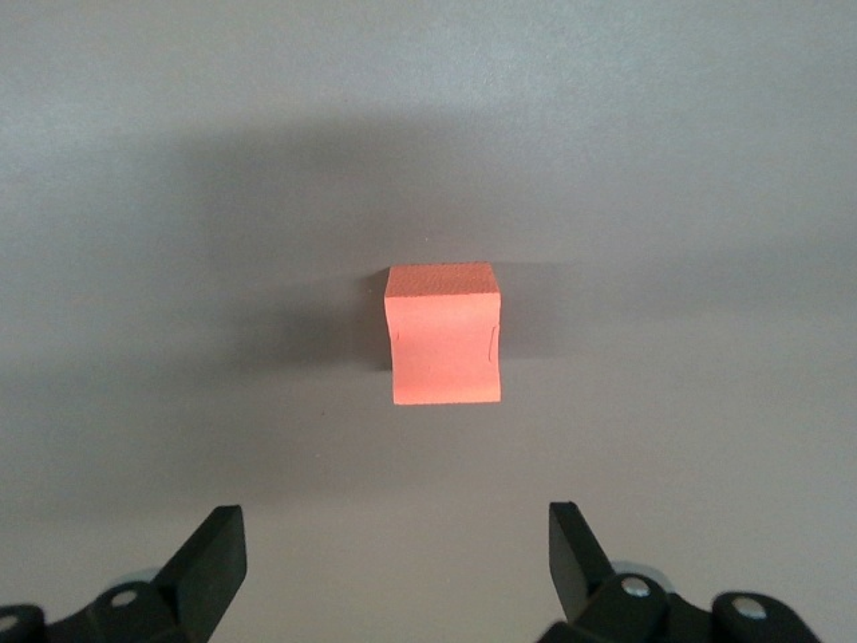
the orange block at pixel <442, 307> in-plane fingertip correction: 0.017 m right, then 0.055 m up
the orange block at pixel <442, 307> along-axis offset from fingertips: 0.115 m
